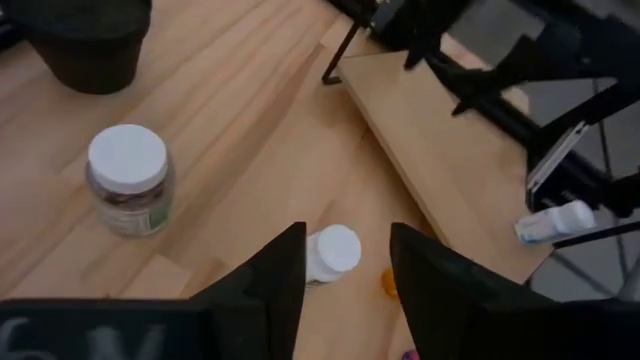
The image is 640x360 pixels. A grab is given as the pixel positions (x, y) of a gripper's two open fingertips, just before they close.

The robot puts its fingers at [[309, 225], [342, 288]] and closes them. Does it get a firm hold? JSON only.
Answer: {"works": true}

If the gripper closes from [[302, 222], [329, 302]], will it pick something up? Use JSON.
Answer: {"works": true}

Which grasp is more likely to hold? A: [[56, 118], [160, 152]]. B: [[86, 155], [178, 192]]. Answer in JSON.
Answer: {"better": "B", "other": "finger_hits_object"}

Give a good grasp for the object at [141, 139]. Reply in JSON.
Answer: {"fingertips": [[70, 184], [186, 171]]}

